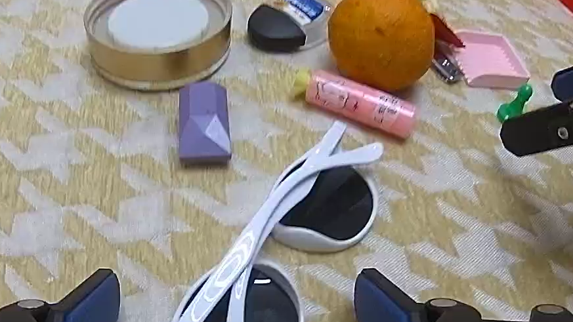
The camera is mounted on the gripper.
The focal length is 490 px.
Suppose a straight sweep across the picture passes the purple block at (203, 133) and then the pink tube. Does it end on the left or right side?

right

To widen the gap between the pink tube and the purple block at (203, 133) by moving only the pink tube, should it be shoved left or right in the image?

right

